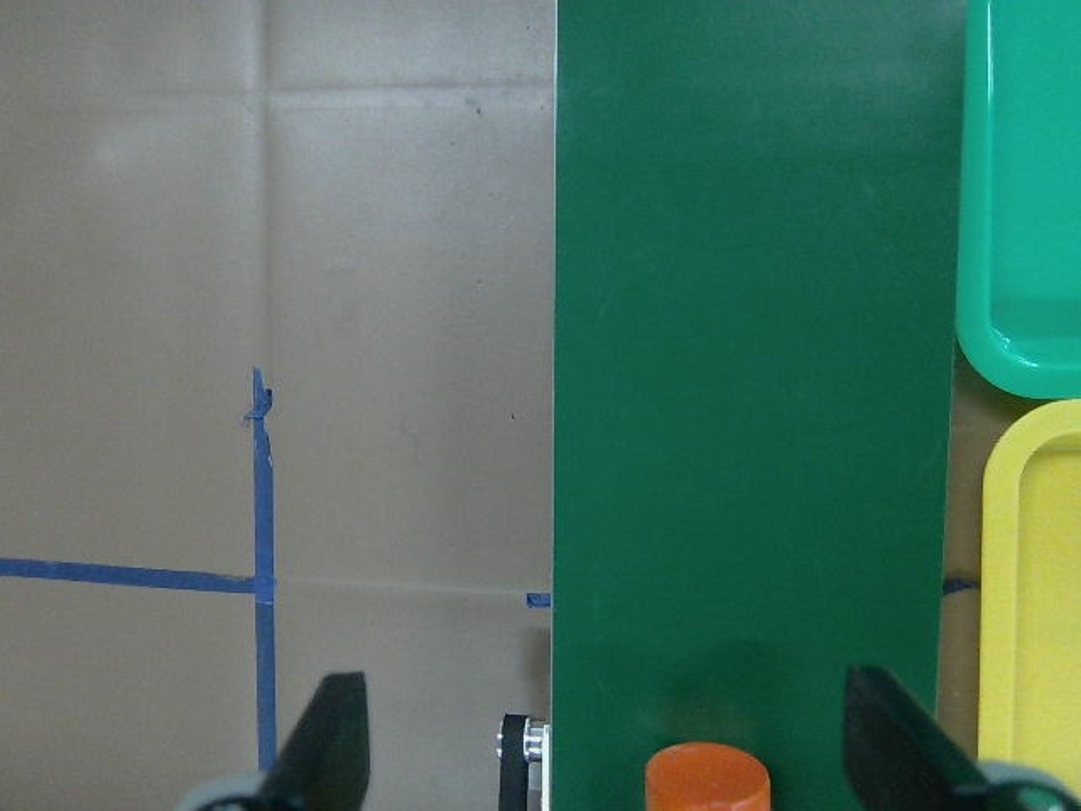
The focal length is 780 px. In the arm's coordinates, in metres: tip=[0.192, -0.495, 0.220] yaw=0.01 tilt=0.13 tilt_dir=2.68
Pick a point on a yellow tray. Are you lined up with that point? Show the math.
Yellow tray: at (1031, 617)
Going straight down, the gripper lands at: (618, 541)
Gap right in the picture ~ 0.186 m
Gap up in the picture ~ -0.048 m
Picture right, in the arm's axes = (cos(yaw), sin(yaw)) = (cos(0.01), sin(0.01)) = (1.000, 0.010)
Picture up, in the arm's axes = (-sin(yaw), cos(yaw)) = (-0.010, 1.000)
Move = gap right * picture right + gap up * picture up = 0.186 * (1.000, 0.010) + (-0.048) * (-0.010, 1.000) = (0.186, -0.046) m
Goal = tip + move = (0.192, -0.495) + (0.186, -0.046) = (0.378, -0.541) m
Length of the move = sqrt(0.186**2 + (-0.046)**2) = 0.192 m
Lined up (within 0.02 m)? 0.192 >= 0.02, so no
